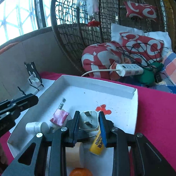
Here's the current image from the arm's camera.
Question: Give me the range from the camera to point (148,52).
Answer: 0.453 m

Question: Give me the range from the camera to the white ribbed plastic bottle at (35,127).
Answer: 0.146 m

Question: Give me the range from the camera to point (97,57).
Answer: 0.316 m

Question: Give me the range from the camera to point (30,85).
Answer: 0.341 m

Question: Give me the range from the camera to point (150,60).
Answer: 0.448 m

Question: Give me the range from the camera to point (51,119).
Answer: 0.149 m

